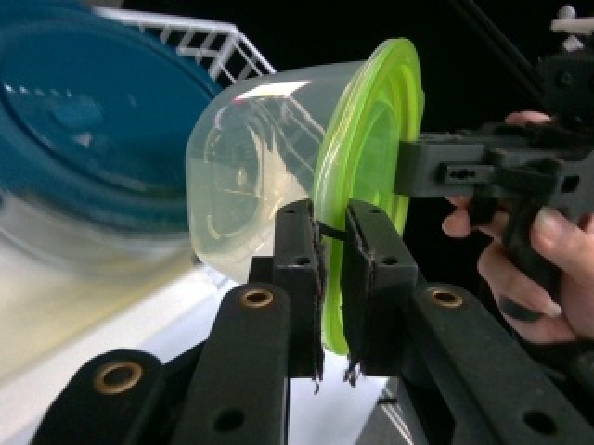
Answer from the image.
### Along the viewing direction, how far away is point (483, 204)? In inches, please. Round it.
9 inches

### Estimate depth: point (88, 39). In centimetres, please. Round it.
21 centimetres

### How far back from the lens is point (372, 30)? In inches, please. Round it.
43 inches

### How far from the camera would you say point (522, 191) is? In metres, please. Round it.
0.18 metres

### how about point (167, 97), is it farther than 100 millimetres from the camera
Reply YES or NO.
YES

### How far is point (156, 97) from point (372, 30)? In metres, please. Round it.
1.03 metres

